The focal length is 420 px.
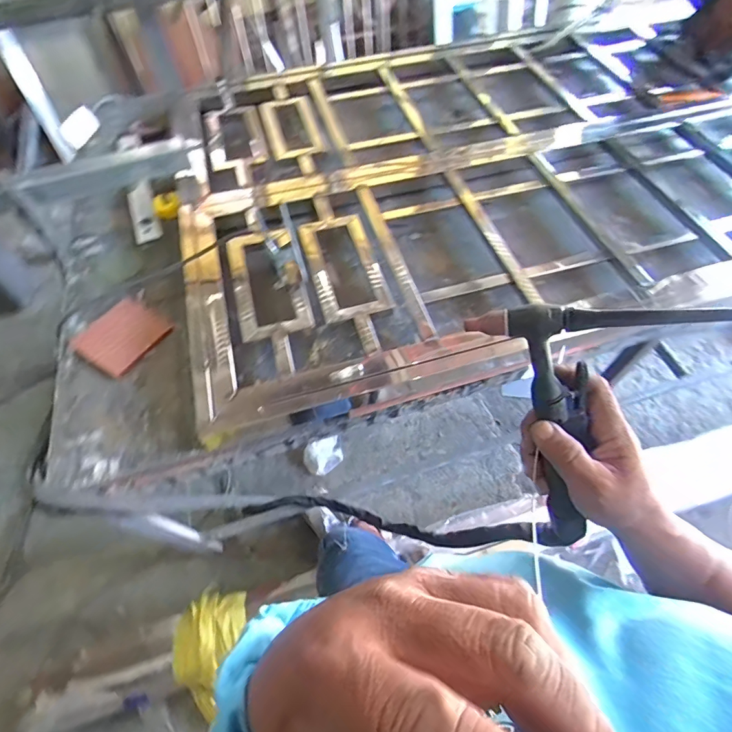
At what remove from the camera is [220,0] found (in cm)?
171.7

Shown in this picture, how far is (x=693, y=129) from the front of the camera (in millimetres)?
974

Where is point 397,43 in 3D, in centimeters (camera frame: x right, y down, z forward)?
(15.3, -158.1, 203.5)

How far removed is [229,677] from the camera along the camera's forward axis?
0.634 ft

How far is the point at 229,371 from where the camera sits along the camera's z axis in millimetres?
694

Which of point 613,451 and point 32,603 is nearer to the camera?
point 613,451

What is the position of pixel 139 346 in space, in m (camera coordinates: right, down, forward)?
(-0.419, -0.035, 0.769)

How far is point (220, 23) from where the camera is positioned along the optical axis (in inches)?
70.67

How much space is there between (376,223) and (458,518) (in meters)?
0.825

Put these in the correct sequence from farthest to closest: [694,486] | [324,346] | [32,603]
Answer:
1. [694,486]
2. [32,603]
3. [324,346]

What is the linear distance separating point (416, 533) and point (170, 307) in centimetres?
68.4

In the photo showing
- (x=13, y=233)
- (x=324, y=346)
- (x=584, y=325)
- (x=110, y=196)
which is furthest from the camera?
(x=13, y=233)

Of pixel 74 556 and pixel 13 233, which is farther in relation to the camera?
pixel 13 233

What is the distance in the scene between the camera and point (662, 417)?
1401mm

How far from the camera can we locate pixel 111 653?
954 mm

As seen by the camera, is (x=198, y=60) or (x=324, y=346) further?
(x=198, y=60)

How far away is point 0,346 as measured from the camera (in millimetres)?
1554

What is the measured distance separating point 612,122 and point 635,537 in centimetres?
109.6

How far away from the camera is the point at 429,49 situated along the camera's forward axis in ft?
6.563

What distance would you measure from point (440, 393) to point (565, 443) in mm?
453

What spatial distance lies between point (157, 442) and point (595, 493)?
63.1 cm

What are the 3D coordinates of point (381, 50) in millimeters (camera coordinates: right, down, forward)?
(78, -1558, 2055)

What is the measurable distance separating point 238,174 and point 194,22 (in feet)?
4.500
